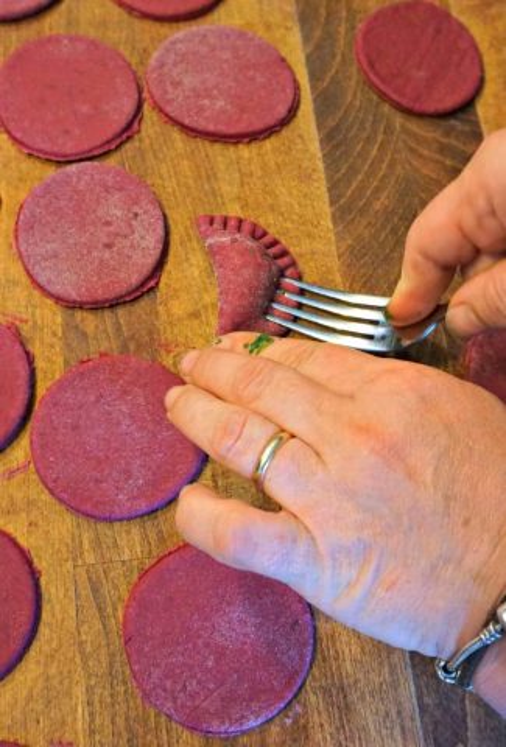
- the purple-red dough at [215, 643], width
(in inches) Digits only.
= 2.9
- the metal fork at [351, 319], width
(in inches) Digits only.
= 0.9
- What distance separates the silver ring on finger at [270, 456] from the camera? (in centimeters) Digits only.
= 40.1
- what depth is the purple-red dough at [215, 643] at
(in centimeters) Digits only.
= 44.0
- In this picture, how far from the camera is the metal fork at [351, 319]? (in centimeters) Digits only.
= 48.8
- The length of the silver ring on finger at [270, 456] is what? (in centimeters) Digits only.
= 2.0
